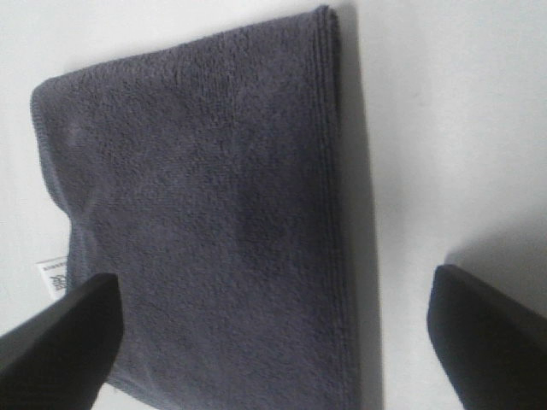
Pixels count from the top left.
how far away is the dark grey towel located at (186,154) from the camera in this shot
approximately 14.0 cm
The dark grey towel located at (186,154): how far above or below the gripper axis, as the wrist camera sees it?
up 3.3 cm
Which way is the dark grey towel located at (186,154), left or right of the gripper jaws?
left
